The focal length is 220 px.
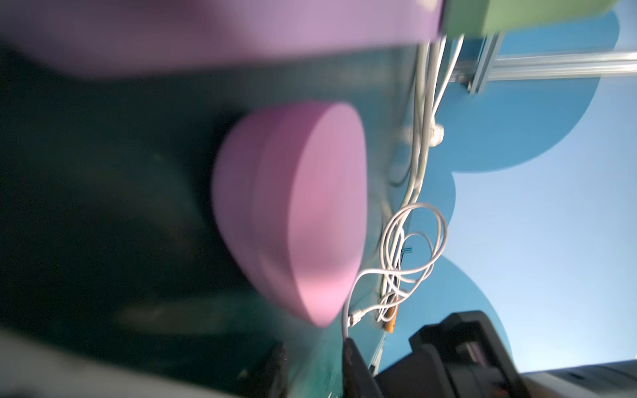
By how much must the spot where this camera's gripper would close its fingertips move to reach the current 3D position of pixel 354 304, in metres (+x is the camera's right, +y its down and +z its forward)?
(0.036, 0.024, 0.107)

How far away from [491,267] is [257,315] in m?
0.688

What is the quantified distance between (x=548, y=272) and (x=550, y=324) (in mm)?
113

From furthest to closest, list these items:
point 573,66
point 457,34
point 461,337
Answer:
point 573,66 > point 461,337 > point 457,34

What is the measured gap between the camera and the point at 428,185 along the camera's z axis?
621mm

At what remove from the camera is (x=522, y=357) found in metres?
0.539

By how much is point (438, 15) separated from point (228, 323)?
114 millimetres

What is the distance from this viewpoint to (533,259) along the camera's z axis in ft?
1.748

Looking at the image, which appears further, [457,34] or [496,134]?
[496,134]

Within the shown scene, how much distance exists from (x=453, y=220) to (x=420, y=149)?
0.461 metres

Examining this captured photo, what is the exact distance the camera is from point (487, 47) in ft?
1.513

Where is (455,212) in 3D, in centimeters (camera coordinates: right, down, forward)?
(38.0, -1.1, 59.7)

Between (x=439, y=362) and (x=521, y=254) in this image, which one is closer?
(x=439, y=362)

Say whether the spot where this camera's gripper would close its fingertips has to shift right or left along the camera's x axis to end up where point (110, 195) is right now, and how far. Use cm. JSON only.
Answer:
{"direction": "left", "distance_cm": 3.0}

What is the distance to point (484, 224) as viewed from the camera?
1.880 ft

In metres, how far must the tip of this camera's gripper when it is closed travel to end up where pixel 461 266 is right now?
0.637

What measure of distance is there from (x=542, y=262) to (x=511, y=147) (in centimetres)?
26.7

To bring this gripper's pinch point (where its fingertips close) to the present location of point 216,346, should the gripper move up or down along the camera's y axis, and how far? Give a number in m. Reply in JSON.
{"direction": "up", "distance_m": 0.018}

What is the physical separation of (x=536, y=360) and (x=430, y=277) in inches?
10.89

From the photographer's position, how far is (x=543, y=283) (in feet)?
1.724

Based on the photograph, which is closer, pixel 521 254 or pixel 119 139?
pixel 119 139

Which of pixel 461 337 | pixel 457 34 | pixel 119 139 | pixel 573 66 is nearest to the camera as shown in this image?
pixel 119 139

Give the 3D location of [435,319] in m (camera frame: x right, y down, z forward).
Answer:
(0.336, 0.267, 0.618)

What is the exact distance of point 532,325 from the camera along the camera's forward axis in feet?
1.747

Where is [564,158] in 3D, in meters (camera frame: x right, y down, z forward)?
(0.575, -0.127, 0.512)

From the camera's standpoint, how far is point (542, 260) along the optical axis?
0.526 metres

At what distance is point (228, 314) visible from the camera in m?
0.060
